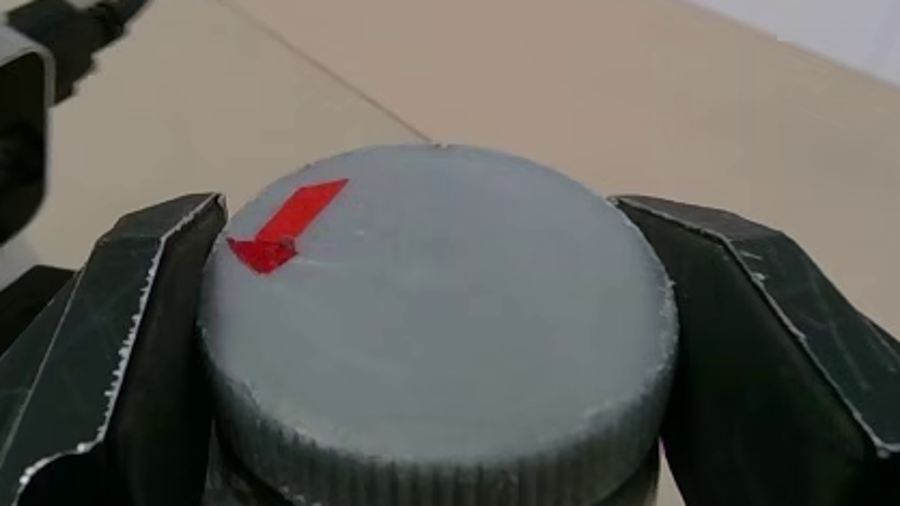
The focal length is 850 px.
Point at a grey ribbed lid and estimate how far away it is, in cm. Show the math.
Pixel: (440, 326)
Opposite edges: (203, 341), (675, 341)
Span in pixels = 675 − 203 = 472 px
Actual span ≈ 4.2 cm
Distance from the camera = focal length × actual span / span in pixels = 850 × 4.2 / 472 = 7.6 cm
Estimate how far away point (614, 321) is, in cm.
7.7
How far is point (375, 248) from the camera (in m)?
0.09
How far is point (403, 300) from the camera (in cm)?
7.9
